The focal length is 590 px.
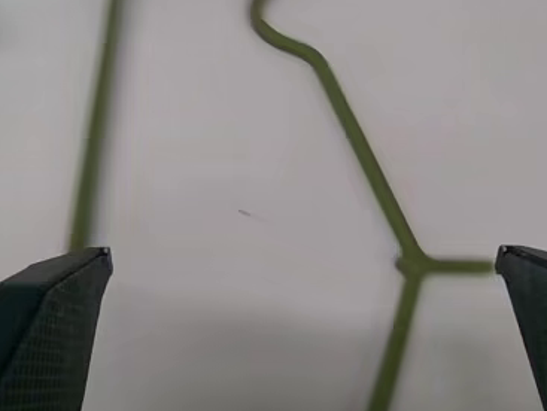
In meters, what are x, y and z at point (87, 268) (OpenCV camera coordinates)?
(-0.028, 0.010, 0.088)

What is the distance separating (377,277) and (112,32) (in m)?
0.10

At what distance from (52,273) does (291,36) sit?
114mm

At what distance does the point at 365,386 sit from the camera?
0.12 m

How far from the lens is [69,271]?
3.26 inches

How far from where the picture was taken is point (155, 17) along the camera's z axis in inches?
6.71

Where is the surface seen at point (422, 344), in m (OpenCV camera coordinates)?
(0.032, 0.030, 0.128)

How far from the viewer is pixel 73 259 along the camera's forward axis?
9.0 cm

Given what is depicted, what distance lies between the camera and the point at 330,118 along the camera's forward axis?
16.0cm

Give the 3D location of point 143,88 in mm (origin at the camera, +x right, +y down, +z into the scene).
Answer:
(-35, -32, 158)

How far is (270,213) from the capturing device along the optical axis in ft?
0.47

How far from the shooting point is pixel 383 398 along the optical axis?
121mm

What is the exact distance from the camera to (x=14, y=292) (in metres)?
0.07

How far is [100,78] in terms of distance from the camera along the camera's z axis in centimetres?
15.7
